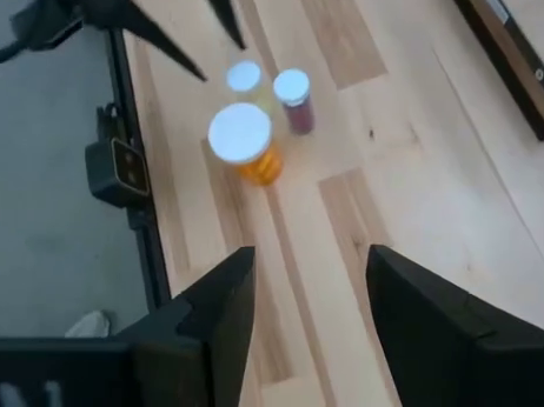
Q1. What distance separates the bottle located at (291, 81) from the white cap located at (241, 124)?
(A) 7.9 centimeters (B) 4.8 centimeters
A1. (B)

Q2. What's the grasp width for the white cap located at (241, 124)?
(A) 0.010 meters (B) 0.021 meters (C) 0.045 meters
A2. (C)

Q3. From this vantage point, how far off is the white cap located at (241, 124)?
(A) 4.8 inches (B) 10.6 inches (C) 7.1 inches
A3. (B)

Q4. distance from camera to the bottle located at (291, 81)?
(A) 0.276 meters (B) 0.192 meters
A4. (A)

